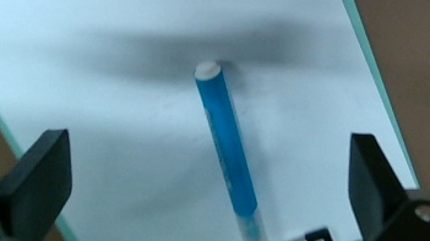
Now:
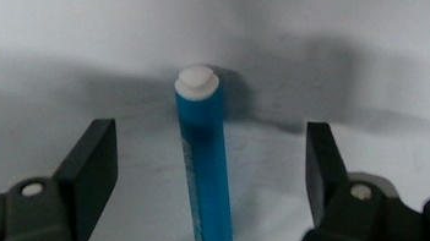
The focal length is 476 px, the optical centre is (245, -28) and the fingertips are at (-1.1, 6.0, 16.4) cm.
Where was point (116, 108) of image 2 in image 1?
[148, 81]
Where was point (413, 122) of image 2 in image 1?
[348, 72]
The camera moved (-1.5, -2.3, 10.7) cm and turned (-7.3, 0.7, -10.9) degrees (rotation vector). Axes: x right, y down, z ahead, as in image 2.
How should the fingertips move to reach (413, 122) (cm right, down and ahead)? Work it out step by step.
Same point in image 1: (348, 72)
Lens distortion: small
Without the rotation = (348, 72) rotated by (7.3, -0.7, 10.9) degrees = (325, 27)
Parallax in y = 27 - 122 = -95 px
Pixels from centre = 27 - (-28) = 55 px
Depth = (focal length * move down - pixels from centre * move ahead) / parallax = (476 * (-2.3) - 55 * 10.7) / (-95) = (-1094.8 - 588.5) / (-95) = -1683.3 / (-95) = 17.7 cm
Right of the camera = (x - centre x) * depth / focal length = (413 - 245) * 17.7 / 476 = 6.2 cm
Down from the camera = (y - centre y) * depth / focal length = (122 - (-28)) * 17.7 / 476 = 5.6 cm
Offset = (right, down, depth) - fingertips = (6.2, 5.6, 17.7) - (-1.1, 6.0, 16.4) = (7.3, -0.4, 1.3) cm
Would closing now pinch that exact spot? no
